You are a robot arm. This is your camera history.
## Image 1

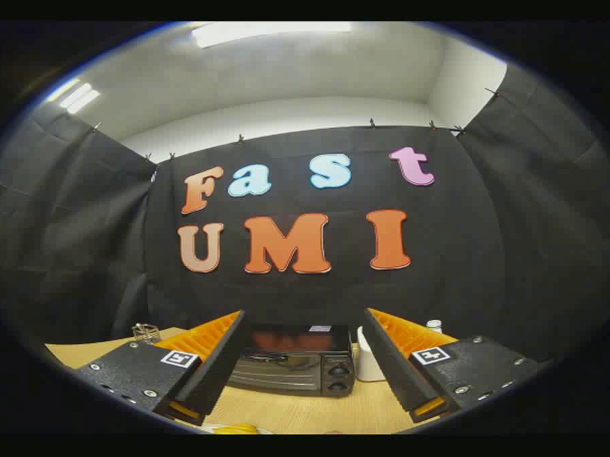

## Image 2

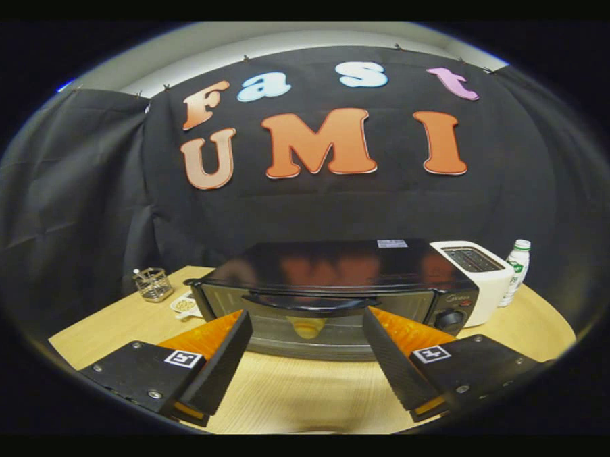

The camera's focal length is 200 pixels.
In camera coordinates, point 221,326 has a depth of 105 millimetres.
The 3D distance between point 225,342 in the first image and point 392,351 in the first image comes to 99 millimetres.
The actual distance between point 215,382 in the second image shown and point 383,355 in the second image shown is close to 100 millimetres.
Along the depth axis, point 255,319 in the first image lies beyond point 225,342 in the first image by 768 millimetres.
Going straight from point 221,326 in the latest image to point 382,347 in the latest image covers 110 millimetres.
